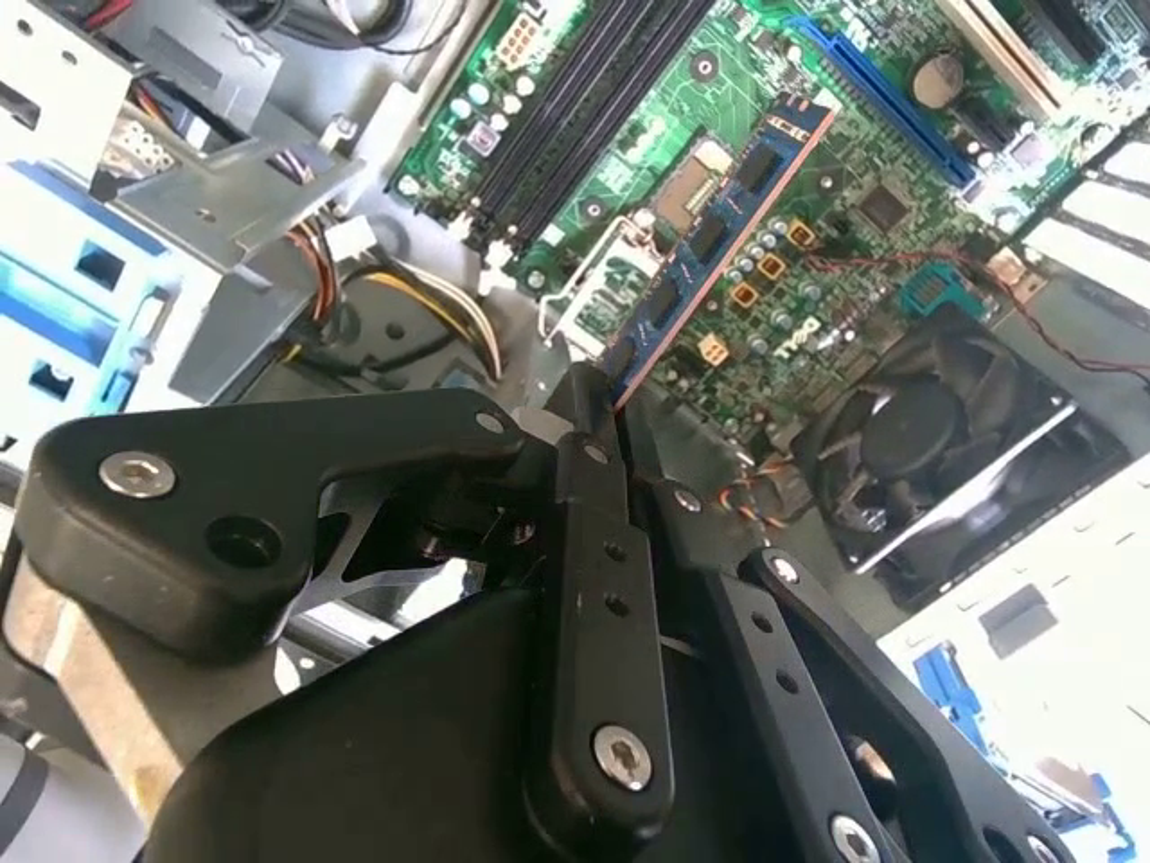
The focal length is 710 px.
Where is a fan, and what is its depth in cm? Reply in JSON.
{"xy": [917, 441], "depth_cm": 26.5}
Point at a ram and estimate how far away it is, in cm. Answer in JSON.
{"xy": [728, 223], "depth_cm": 14.1}
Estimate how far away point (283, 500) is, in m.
0.08
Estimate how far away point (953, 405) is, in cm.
26.0
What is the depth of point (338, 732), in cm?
6.0
